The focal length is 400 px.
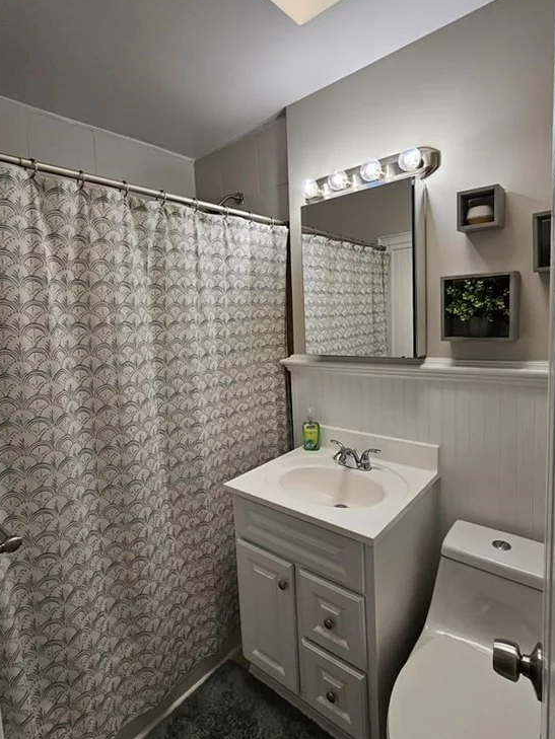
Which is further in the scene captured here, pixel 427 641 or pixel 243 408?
pixel 243 408

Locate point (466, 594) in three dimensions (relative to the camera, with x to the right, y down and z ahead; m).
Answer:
(0.60, 0.71, 1.30)

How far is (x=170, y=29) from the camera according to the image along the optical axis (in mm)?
1198

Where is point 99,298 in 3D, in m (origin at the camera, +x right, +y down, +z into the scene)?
(-0.58, -0.24, 1.29)

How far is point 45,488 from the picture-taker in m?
1.21

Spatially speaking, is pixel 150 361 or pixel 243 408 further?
pixel 243 408

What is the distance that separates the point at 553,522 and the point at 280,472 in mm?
1387

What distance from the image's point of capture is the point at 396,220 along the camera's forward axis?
146 centimetres

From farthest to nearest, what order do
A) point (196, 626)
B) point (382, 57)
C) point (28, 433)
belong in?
point (196, 626), point (382, 57), point (28, 433)

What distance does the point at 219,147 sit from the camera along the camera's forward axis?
2023 mm

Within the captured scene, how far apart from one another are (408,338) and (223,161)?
1371 mm

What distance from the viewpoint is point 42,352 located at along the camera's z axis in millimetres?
1171

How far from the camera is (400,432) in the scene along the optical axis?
162 centimetres

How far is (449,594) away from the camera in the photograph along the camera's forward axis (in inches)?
52.1

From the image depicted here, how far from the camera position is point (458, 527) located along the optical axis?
1.42 meters

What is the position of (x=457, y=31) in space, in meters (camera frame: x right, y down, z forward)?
(0.61, -1.15, 1.27)

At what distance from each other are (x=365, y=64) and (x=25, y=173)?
1.27 metres

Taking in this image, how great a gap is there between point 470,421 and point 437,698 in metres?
0.81

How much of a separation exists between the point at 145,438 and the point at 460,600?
3.83ft

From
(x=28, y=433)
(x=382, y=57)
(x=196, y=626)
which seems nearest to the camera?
(x=28, y=433)

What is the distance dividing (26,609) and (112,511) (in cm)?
33

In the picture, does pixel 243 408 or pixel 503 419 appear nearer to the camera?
pixel 503 419

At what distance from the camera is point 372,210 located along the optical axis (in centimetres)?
152
